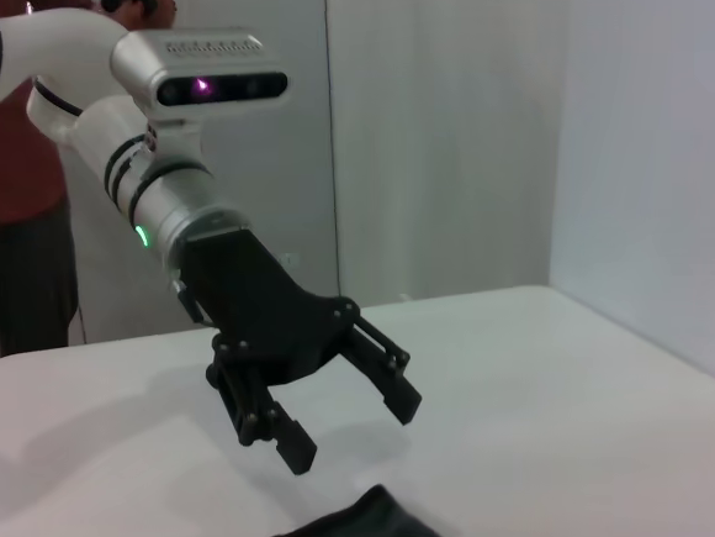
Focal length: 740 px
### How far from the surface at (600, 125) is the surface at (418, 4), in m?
Just about 0.745m.

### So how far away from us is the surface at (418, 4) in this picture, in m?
Roughly 1.372m from the viewpoint.

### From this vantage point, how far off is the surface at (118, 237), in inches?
It's 69.9in away.

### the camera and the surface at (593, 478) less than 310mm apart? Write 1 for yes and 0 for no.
0

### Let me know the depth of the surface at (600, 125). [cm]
About 72.2cm from the camera.

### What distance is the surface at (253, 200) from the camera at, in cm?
187.5cm or so.

